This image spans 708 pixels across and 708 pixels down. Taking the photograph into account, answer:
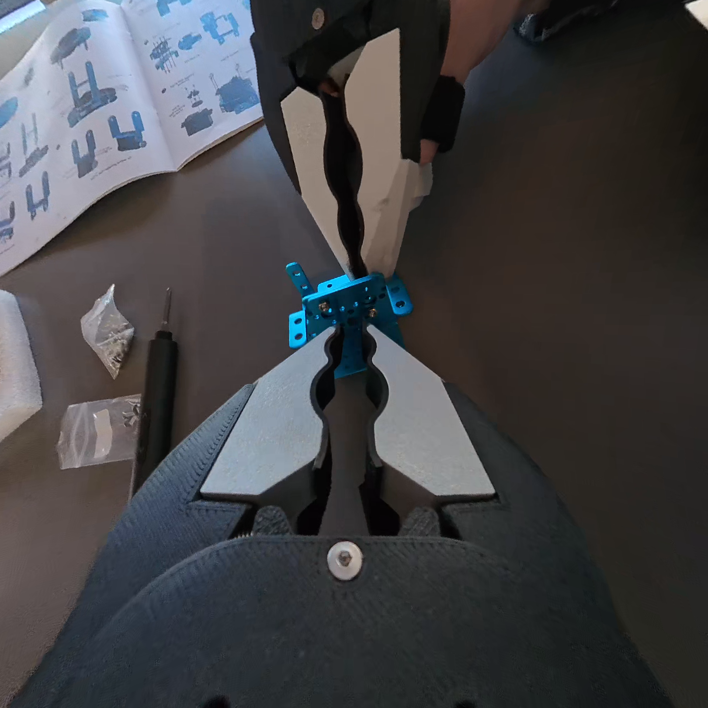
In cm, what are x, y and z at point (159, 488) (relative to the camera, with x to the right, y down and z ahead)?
(-4.3, 3.0, 6.6)

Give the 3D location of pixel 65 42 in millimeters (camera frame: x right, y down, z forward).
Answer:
(-298, -322, 307)

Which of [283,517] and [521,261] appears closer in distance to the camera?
[283,517]

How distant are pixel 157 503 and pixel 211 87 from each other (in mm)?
339

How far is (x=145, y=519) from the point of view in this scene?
6.0cm

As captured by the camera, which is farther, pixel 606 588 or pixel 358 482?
pixel 358 482

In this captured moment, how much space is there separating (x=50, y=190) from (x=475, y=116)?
35.5cm

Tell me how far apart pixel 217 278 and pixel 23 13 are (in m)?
3.867

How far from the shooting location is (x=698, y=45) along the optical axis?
0.172 meters

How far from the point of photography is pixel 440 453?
2.87 inches

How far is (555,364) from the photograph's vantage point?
14.6cm

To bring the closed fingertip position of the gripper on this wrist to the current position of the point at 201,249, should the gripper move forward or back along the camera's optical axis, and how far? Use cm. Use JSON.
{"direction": "forward", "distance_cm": 6.3}

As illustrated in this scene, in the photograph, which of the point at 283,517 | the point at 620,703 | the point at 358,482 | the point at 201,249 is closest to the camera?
the point at 620,703

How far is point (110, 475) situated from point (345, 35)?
10.19 inches

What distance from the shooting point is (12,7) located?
2174mm

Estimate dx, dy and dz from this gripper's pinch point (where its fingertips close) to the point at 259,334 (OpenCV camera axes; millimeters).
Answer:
(-59, 2, 34)

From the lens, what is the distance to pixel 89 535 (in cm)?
17.5

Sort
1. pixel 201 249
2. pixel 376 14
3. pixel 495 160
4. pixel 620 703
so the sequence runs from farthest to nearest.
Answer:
pixel 201 249 → pixel 495 160 → pixel 376 14 → pixel 620 703

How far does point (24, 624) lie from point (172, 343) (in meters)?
0.177

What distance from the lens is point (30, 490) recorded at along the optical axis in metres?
0.192

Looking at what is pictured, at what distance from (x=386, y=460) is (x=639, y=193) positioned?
20.2cm

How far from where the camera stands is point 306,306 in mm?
146

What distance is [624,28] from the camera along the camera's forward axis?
185mm

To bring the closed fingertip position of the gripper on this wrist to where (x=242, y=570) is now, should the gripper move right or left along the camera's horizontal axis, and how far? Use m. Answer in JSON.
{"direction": "left", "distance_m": 0.018}

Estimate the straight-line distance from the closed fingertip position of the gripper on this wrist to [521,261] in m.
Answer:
0.100

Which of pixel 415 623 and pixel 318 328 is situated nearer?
pixel 415 623

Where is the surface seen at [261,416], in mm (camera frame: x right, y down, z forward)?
(-26, 18, 84)
